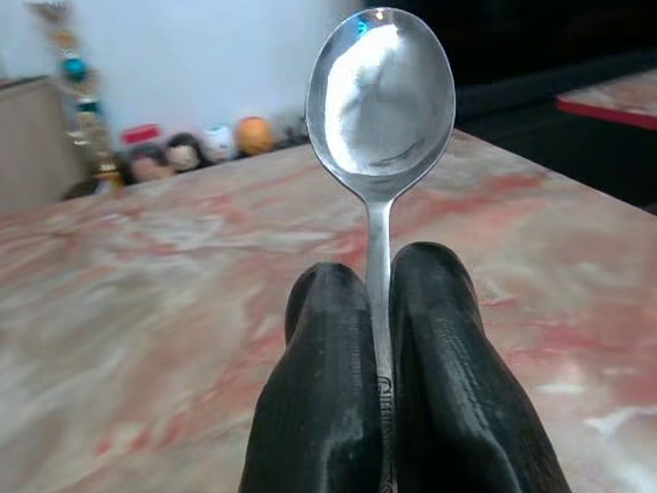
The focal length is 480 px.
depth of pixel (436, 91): 12.4 cm
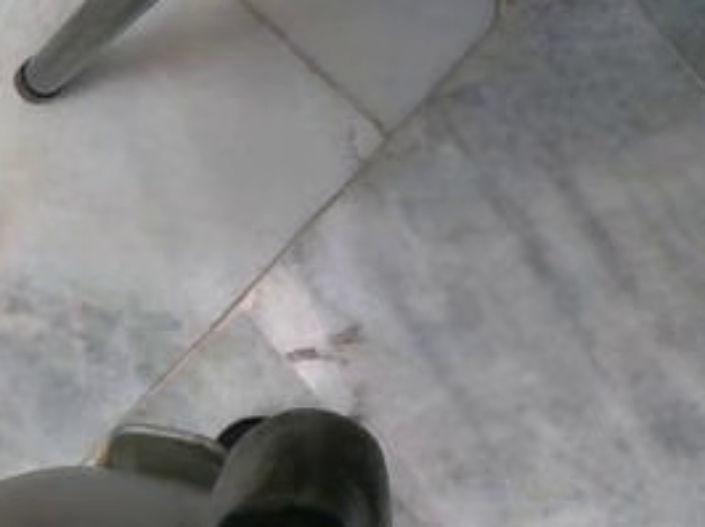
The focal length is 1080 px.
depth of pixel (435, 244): 65.4 cm
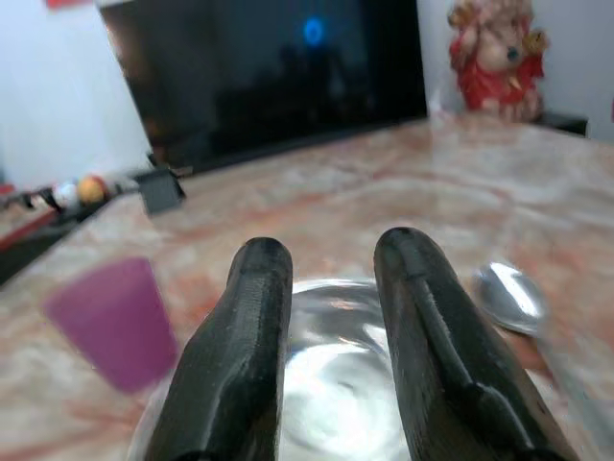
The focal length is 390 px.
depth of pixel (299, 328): 25.6 cm
